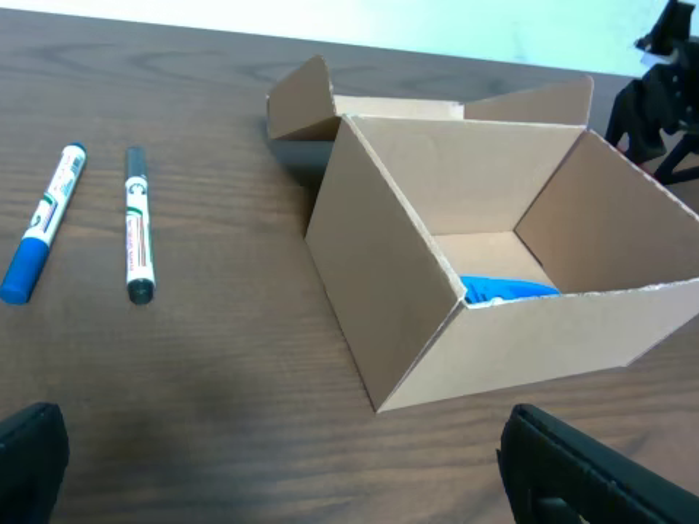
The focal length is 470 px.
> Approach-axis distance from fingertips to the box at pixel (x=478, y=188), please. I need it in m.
Roughly 0.273 metres
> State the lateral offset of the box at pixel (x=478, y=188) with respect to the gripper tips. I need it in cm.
15.0 centimetres right
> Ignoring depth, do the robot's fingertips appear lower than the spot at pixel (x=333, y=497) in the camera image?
No
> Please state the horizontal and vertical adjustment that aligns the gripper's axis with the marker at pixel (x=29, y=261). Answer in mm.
139 millimetres left, then 42 millimetres down
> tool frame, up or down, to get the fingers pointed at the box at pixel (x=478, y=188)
Down
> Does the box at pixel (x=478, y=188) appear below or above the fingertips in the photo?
Above
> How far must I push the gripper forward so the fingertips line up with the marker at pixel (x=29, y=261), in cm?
Roughly 16.5 centimetres
